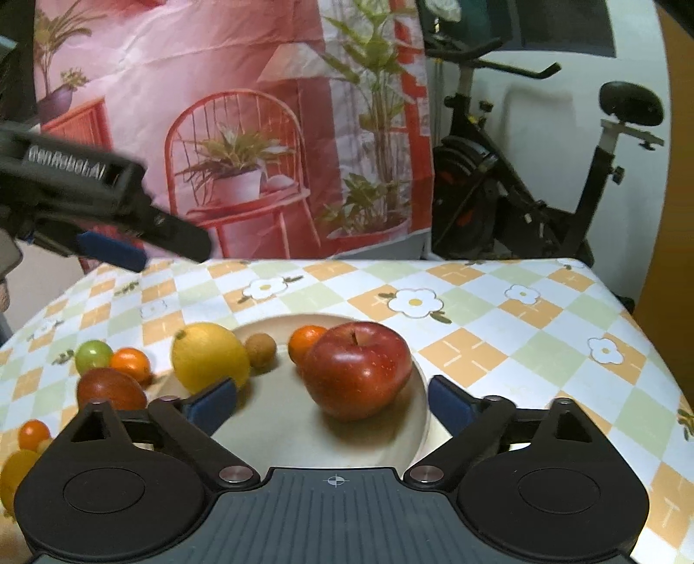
* **farther object (the small brown fruit | the pale plate):** small brown fruit
* **the red apple grasp width (m):** 0.064
* **less depth (the yellow lemon vs the red apple):** red apple
* **farther from lens, the exercise bike or the checked flowered tablecloth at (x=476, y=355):** exercise bike
